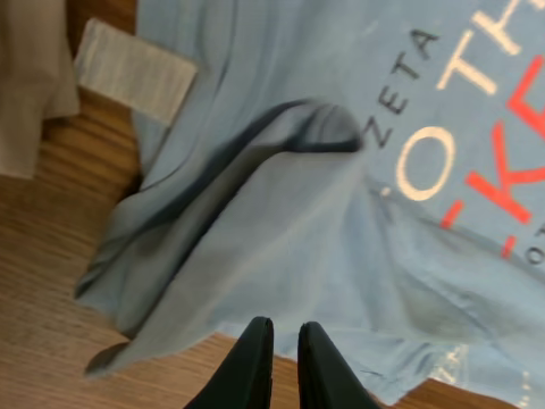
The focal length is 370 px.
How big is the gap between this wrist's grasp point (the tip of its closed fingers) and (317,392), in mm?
30

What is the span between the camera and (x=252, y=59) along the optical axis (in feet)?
0.545

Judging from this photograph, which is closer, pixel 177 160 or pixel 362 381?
pixel 177 160

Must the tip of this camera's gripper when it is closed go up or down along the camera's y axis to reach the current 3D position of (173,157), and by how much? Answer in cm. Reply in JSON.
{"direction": "up", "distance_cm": 5.5}

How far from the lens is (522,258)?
0.737 ft

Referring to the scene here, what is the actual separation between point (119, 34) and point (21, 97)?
0.050 meters

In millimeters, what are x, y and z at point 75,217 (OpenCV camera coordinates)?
(-89, 6, 170)

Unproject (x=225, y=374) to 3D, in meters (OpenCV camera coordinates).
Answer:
(-0.008, 0.030, 0.065)

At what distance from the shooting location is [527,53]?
0.622 ft

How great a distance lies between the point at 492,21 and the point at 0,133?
219mm

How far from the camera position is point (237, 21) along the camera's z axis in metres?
0.161

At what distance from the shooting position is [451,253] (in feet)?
0.690

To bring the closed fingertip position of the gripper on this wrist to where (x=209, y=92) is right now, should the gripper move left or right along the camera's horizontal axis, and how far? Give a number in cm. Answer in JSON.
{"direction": "left", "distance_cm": 3.1}

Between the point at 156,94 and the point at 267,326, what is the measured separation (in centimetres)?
11.8

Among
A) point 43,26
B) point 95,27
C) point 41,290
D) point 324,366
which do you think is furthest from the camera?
point 41,290

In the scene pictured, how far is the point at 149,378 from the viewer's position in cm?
19.7

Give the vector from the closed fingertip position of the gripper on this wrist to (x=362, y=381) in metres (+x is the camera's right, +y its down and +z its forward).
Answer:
(0.052, 0.073, 0.125)

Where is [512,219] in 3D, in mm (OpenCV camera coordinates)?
(145, 9, 215)

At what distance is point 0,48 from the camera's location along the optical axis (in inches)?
4.71

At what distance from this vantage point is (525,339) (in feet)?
0.775

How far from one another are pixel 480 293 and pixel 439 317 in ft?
0.108

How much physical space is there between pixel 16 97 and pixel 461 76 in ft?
0.637

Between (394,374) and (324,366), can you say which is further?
(394,374)

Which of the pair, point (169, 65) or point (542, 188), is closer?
point (169, 65)

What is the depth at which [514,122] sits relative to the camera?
19.9 centimetres

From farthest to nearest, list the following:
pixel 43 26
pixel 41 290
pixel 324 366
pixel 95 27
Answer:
1. pixel 41 290
2. pixel 95 27
3. pixel 43 26
4. pixel 324 366
